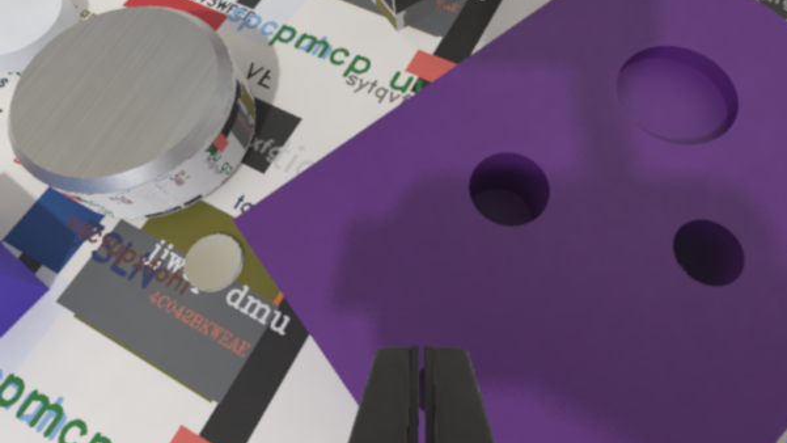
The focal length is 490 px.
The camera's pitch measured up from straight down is 20°.
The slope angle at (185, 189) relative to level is 90°.
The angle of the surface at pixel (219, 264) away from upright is 90°.
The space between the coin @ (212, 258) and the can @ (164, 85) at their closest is 1.5 centimetres.
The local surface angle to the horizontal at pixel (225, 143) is 90°.
